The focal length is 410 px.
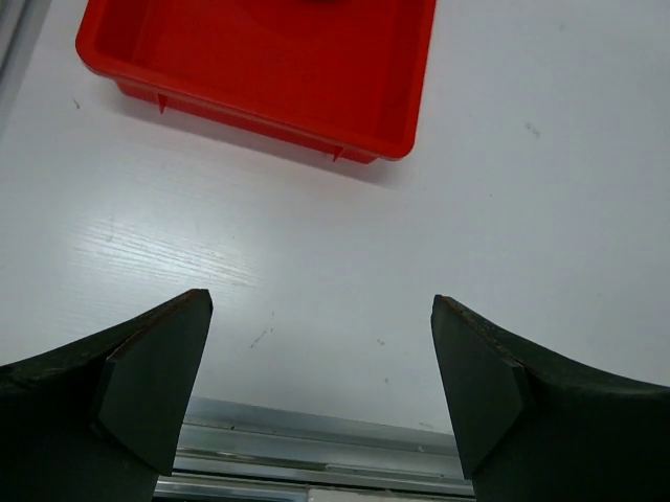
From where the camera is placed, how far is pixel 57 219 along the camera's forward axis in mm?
361

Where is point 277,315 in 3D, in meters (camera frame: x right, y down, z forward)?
(-0.056, 0.060, 0.407)

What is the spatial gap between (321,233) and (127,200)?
0.617ft

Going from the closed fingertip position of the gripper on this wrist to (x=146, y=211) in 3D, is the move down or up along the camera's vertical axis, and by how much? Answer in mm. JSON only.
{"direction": "up", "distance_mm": 57}

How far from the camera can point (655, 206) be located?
56.8 cm

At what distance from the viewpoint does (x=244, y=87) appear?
0.42 metres

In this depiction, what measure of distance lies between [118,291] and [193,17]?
28.2cm

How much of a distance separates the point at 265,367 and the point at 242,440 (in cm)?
7.0

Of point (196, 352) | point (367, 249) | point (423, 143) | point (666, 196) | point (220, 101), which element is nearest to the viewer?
point (196, 352)

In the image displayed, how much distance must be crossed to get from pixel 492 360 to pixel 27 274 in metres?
0.40

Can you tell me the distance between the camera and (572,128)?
54.2 centimetres

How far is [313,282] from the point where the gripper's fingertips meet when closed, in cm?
27.2

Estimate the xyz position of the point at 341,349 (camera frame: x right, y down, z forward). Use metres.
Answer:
(0.007, 0.097, 0.422)

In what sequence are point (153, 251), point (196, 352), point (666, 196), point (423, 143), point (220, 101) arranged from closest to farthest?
point (196, 352), point (220, 101), point (153, 251), point (423, 143), point (666, 196)

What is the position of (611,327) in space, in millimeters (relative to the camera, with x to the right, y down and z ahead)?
(356, 94, 523)

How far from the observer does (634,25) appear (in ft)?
1.96

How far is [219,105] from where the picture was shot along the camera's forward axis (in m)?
0.34

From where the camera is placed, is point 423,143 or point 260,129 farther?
point 423,143

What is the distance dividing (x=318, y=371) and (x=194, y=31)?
1.196 feet

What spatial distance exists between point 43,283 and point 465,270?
420 mm

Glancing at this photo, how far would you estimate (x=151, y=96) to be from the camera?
14.68 inches

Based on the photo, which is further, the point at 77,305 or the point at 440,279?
the point at 440,279

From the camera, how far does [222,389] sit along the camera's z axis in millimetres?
386

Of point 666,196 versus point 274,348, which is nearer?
point 274,348

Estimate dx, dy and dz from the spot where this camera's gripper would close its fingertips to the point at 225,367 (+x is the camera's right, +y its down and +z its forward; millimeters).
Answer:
(-98, 90, 239)

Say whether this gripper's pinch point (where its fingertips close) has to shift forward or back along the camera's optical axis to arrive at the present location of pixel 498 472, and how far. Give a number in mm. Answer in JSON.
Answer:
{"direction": "back", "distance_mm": 61}

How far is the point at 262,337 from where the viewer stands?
40.1cm
